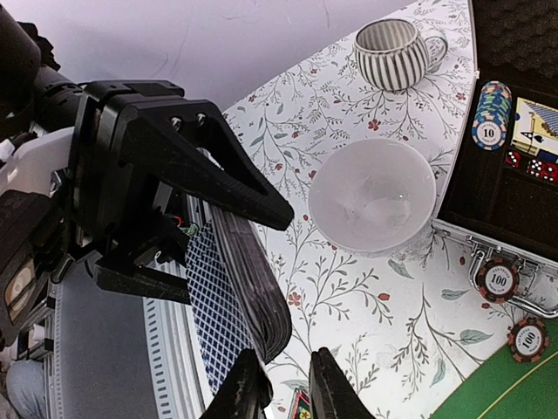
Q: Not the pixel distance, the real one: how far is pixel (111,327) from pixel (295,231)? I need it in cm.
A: They're about 36.7cm apart.
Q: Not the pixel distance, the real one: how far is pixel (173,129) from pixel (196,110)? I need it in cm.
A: They're about 2.8cm apart.
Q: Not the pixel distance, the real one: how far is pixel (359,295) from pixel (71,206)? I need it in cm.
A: They're about 25.6cm apart.
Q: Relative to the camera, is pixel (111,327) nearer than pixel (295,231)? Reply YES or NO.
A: NO
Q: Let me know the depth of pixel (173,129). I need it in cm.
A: The depth is 10.8cm.
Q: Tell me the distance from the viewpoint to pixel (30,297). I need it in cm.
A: Approximately 8.0cm.
